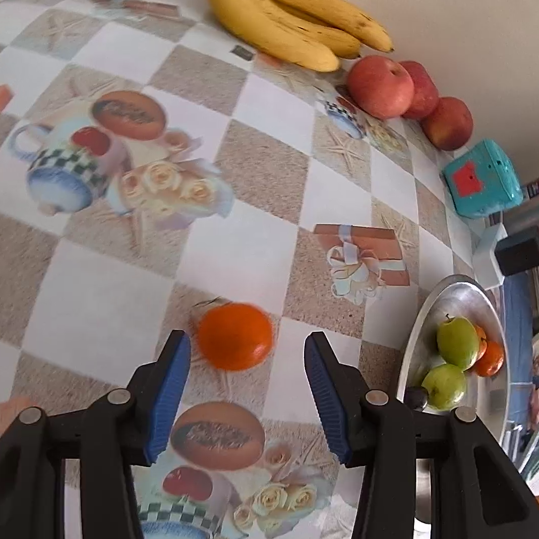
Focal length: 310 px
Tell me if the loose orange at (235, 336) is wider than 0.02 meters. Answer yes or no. Yes
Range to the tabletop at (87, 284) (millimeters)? About 141 millimeters
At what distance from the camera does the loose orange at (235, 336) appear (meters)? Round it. About 0.14 meters
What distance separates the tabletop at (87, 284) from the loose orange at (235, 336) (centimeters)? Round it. About 8 centimeters
